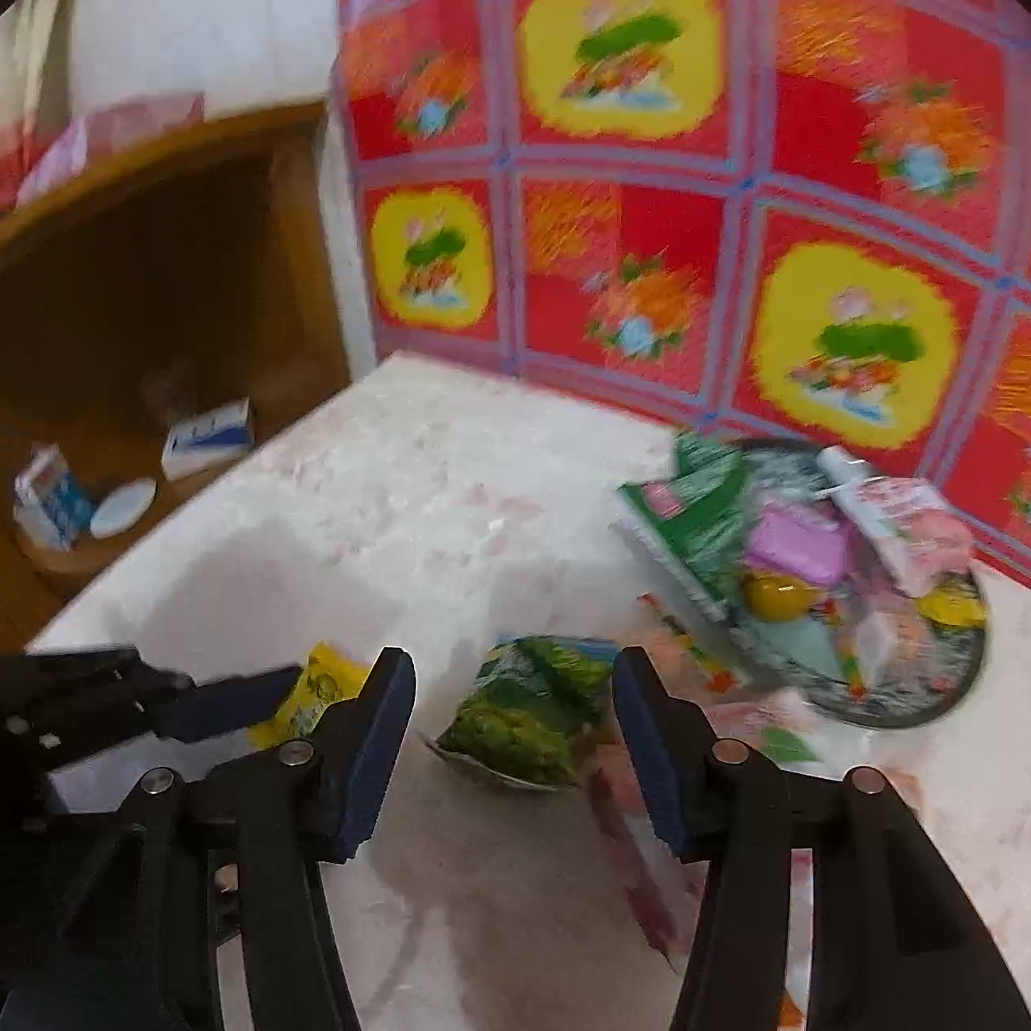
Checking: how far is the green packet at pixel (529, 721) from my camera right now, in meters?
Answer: Approx. 0.12 m.
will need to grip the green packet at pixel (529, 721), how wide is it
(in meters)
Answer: Approx. 0.04 m.
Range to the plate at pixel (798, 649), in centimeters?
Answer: Approx. 16 cm.
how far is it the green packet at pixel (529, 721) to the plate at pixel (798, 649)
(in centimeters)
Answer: Approx. 12 cm.
